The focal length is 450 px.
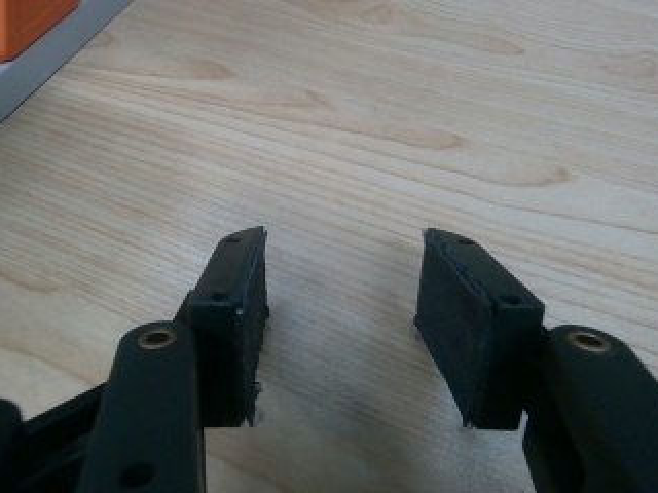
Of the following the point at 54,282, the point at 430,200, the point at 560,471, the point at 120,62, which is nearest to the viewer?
the point at 560,471

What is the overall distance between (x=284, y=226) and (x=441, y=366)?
5.8cm

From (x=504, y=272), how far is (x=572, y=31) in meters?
0.154

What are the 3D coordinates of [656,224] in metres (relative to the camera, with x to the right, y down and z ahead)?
(0.095, -0.006, 0.136)

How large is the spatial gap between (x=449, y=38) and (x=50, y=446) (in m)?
0.182

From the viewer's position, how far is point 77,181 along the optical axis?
0.128m

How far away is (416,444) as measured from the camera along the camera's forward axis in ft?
0.322

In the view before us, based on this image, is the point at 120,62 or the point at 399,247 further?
the point at 120,62

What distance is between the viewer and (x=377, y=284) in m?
0.118

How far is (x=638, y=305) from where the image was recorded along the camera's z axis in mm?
121

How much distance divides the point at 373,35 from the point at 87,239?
128mm

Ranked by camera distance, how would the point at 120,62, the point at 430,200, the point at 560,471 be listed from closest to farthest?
the point at 560,471, the point at 430,200, the point at 120,62

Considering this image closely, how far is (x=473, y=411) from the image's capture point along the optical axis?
2.95 inches

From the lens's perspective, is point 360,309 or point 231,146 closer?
point 360,309

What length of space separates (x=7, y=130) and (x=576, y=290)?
0.579 ft

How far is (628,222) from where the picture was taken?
0.444ft

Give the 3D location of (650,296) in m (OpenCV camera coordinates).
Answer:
(0.085, 0.013, 0.123)

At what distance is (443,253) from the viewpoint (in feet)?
0.281

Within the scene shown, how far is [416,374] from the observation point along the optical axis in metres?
0.106

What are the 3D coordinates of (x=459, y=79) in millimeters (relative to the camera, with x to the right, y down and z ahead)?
(47, -61, 164)

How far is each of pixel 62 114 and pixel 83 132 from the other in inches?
0.48

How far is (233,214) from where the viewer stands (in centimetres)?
12.6
